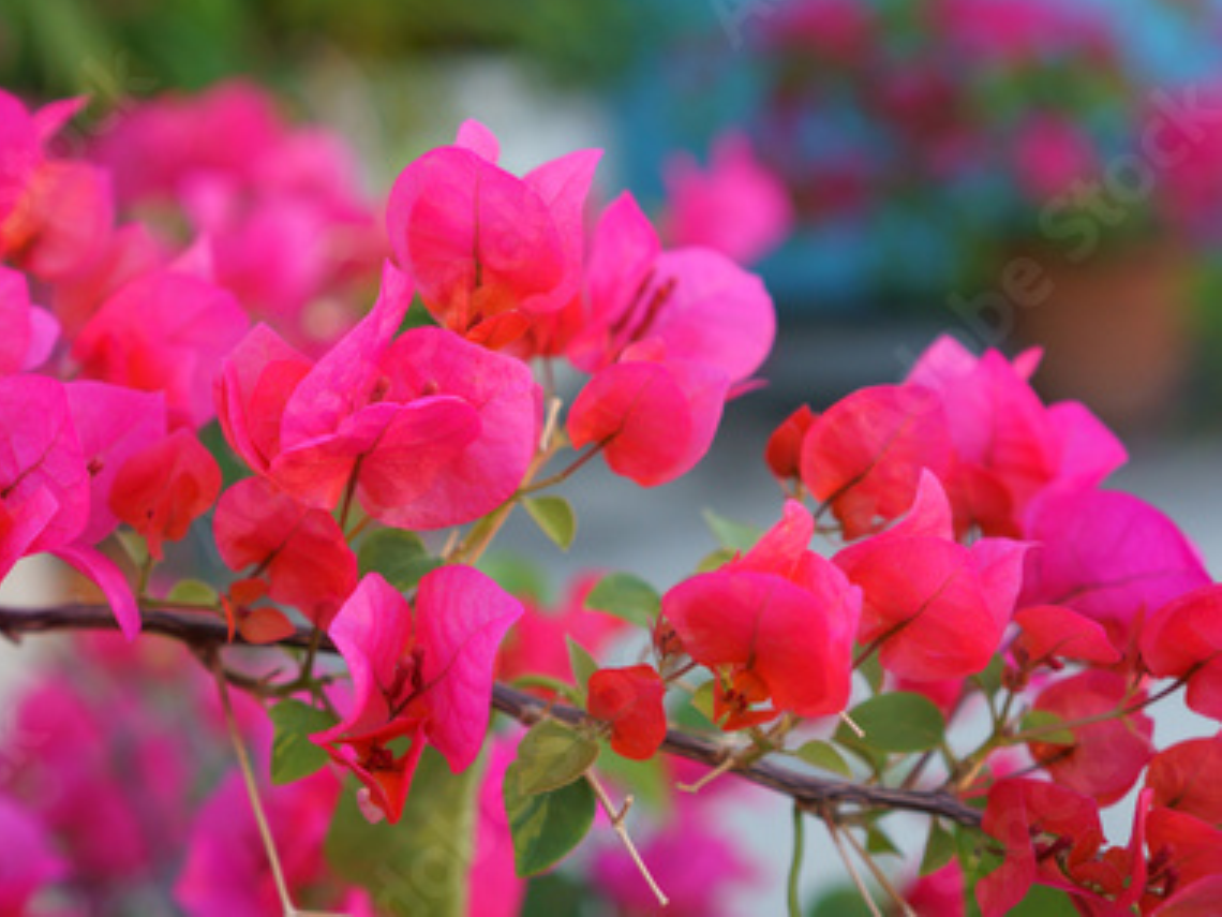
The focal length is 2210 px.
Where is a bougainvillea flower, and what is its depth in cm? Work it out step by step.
Position in the image: (384, 419)
Endpoints: (220, 397), (535, 439)
Apparent size = √((535 - 220)² + (439 - 397)²) = 318 px
True size ≈ 5.0 cm
Depth = focal length × true size / apparent size = 2210 × 5.0 / 318 = 34.7 cm
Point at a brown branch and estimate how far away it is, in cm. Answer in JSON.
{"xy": [519, 712], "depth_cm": 36.3}
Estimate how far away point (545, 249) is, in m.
0.37
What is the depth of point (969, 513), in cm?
39.9
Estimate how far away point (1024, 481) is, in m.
0.40
